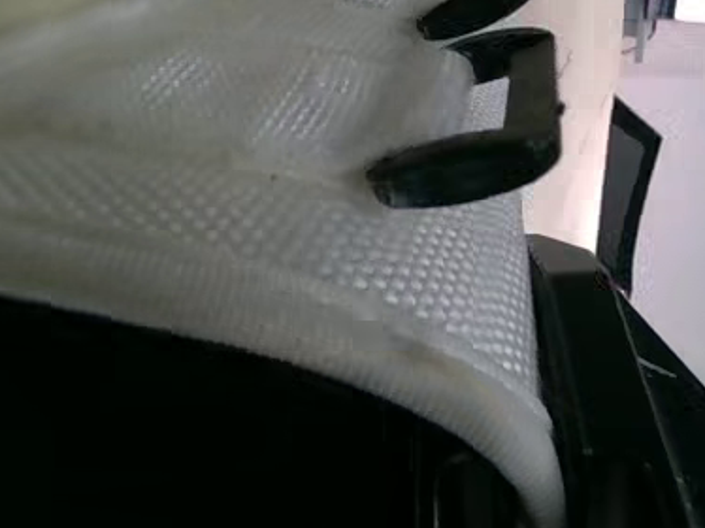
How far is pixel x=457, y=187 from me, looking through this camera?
67 mm
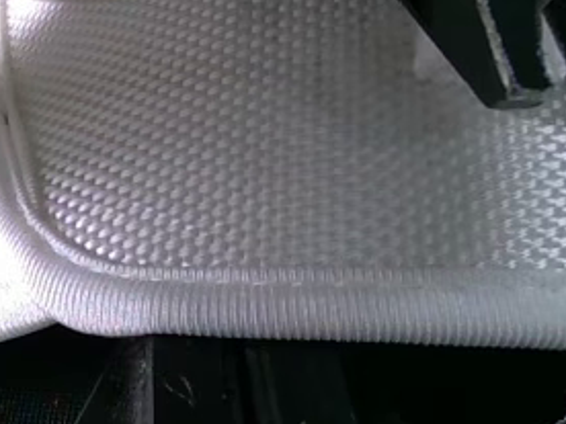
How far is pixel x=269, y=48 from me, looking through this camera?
86 mm
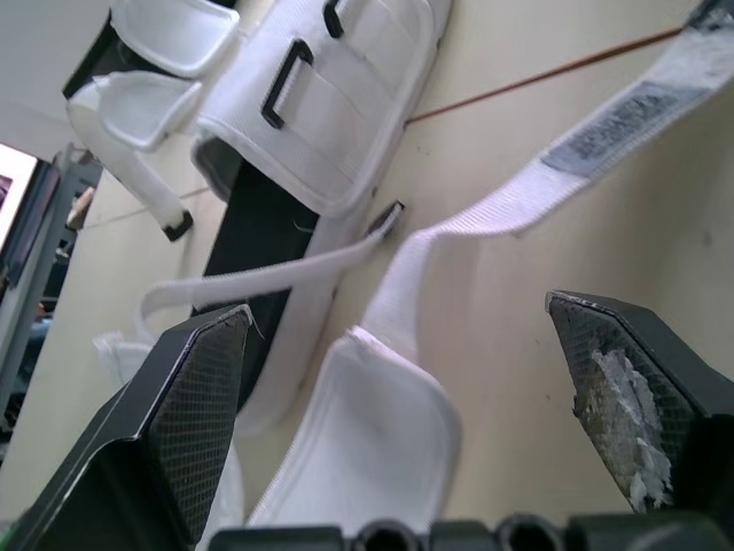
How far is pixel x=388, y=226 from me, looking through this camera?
197 mm
